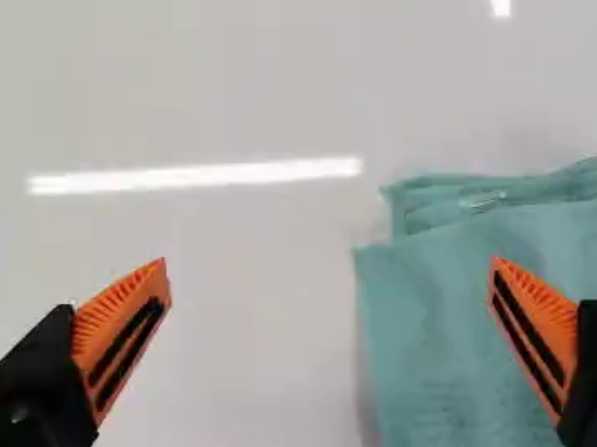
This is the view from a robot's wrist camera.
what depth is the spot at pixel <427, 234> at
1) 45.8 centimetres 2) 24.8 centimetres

2)

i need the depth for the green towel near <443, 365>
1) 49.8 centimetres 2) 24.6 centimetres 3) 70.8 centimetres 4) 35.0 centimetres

2)

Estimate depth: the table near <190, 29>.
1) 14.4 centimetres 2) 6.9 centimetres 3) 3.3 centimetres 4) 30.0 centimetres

4)

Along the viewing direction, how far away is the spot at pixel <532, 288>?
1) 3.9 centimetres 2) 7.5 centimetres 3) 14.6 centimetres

3)

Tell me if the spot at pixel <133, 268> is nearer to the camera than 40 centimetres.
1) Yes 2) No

1)

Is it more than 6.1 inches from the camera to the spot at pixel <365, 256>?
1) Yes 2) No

1)

